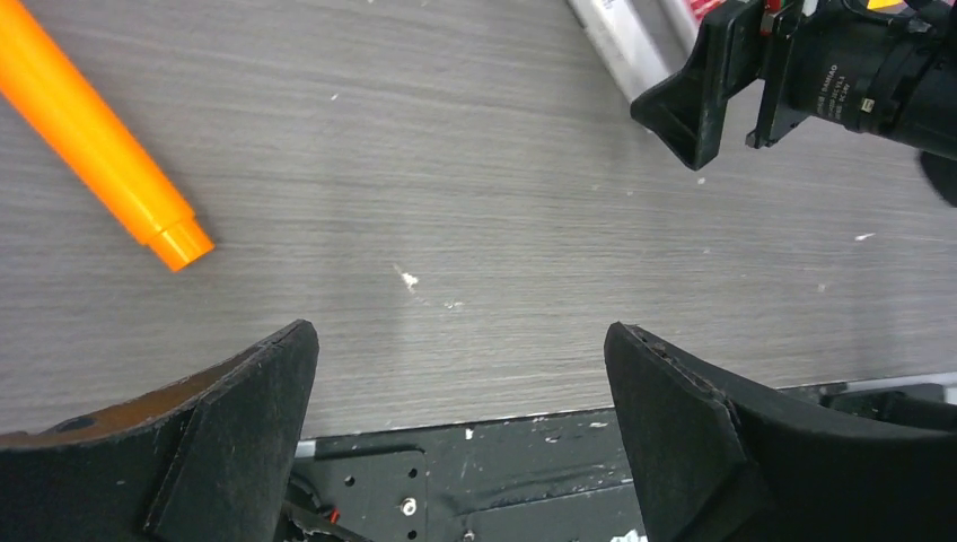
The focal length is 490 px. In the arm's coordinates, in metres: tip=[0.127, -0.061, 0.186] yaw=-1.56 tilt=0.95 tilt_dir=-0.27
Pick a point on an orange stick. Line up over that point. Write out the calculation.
Orange stick: pixel (44, 87)
Where the gripper would land: (369, 307)
Gap right in the picture ~ -0.162 m
Gap up in the picture ~ 0.109 m
Picture right, in the arm's axes = (cos(yaw), sin(yaw)) = (cos(-1.56), sin(-1.56)) = (0.011, -1.000)
Picture up, in the arm's axes = (-sin(yaw), cos(yaw)) = (1.000, 0.011)
Move = gap right * picture right + gap up * picture up = -0.162 * (0.011, -1.000) + 0.109 * (1.000, 0.011) = (0.107, 0.163) m
Target = tip + move = (0.127, -0.061) + (0.107, 0.163) = (0.234, 0.102) m
Distance to move = sqrt(0.107**2 + 0.163**2) = 0.195 m
Lined up to begin with (within 0.02 m)? 0.195 >= 0.02, so no
